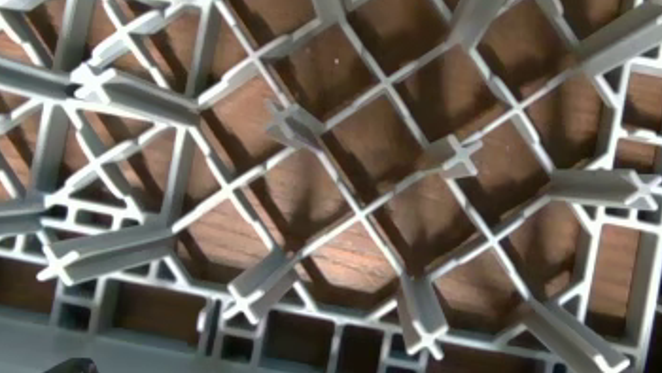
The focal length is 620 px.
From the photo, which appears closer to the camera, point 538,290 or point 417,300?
point 417,300

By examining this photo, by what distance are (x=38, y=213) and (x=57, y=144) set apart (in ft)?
0.103

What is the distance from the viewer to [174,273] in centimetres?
26.7

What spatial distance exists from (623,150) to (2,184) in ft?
0.898

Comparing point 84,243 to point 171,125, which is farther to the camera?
point 171,125

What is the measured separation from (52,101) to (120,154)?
33mm

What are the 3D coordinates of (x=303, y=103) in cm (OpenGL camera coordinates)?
(-1.1, 3.7, -27.2)

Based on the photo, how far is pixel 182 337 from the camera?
28.0cm

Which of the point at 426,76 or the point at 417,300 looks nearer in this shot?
the point at 417,300

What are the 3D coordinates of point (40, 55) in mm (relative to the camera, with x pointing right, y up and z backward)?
(-125, 57, -276)

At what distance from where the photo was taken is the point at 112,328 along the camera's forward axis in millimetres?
282

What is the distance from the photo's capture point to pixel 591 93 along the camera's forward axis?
0.262 metres

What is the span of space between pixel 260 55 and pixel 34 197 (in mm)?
114

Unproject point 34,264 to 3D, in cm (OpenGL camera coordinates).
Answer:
(-12.9, -3.4, -28.4)

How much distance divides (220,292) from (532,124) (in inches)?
6.04

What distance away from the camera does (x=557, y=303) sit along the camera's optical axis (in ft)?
0.804

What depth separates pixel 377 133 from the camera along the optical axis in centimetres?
26.9

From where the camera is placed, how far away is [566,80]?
252mm

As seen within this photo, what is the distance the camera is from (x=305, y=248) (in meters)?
0.270

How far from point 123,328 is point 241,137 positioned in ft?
0.326

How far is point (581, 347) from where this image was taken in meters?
0.191
